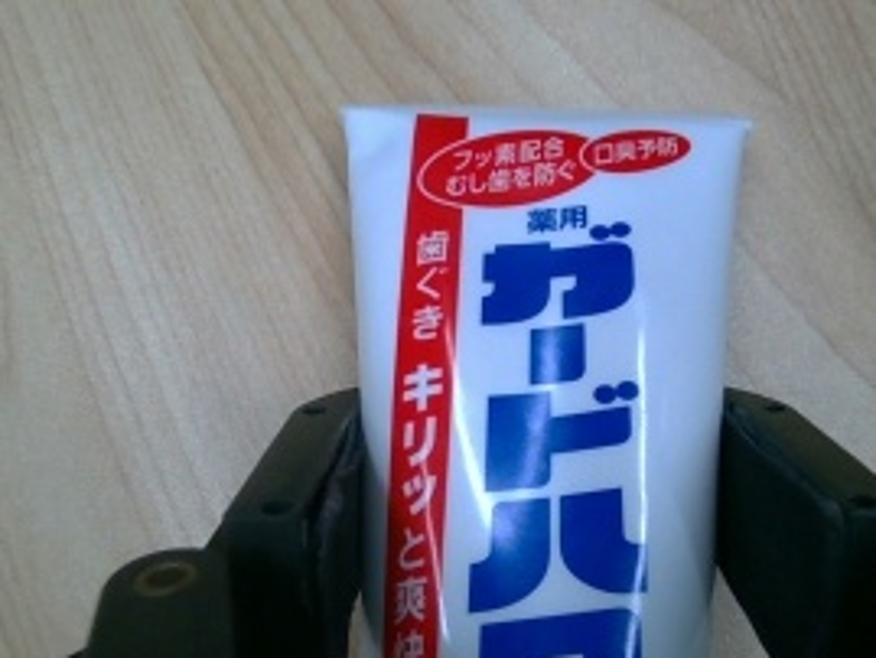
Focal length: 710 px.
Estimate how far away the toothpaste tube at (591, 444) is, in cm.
8.2
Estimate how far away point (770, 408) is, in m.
0.086
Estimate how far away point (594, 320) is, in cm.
8.1
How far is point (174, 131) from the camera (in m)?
0.118
